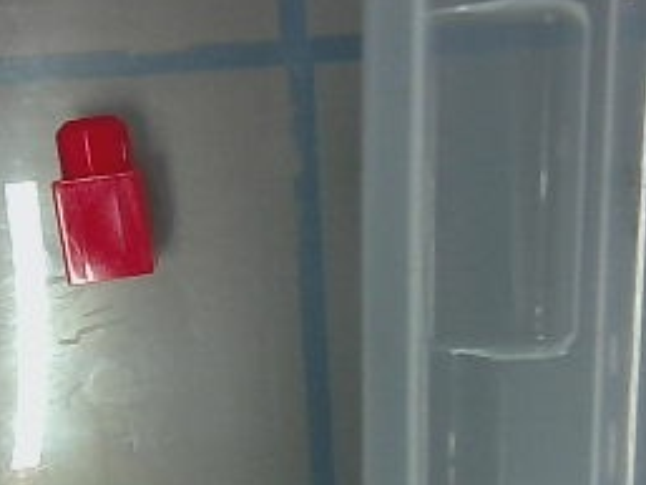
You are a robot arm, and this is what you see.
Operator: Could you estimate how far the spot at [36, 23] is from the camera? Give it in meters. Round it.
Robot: It's 0.43 meters away.
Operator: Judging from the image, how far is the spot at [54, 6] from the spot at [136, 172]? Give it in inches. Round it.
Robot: About 3 inches apart.
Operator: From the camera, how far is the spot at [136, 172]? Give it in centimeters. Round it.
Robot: Roughly 41 centimeters from the viewpoint.
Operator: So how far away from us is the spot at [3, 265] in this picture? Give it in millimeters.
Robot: 443 millimeters.
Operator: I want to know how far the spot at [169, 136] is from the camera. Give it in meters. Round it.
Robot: I'd say 0.44 meters.
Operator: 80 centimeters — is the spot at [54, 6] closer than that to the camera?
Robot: yes
